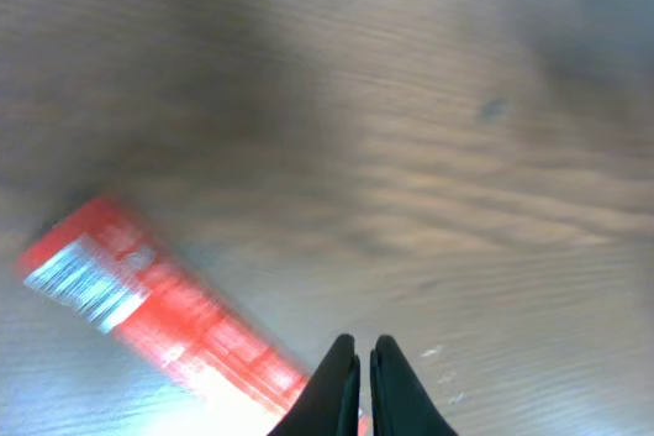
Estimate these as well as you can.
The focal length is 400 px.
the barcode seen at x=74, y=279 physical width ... 33 mm
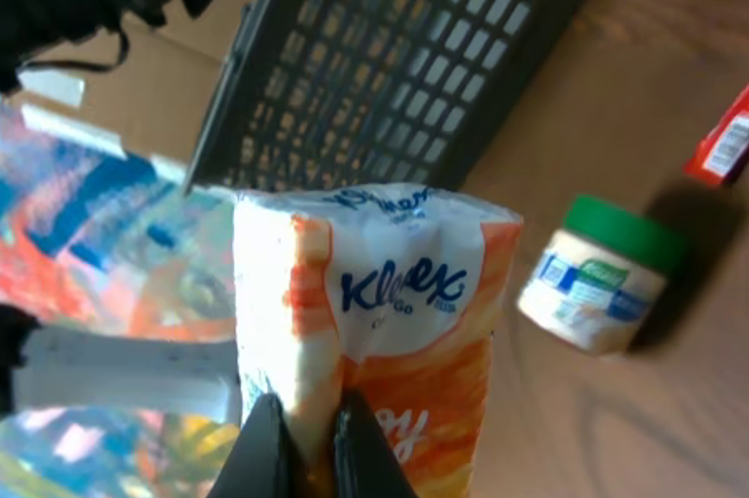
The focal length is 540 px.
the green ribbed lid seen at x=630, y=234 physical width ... 23 mm
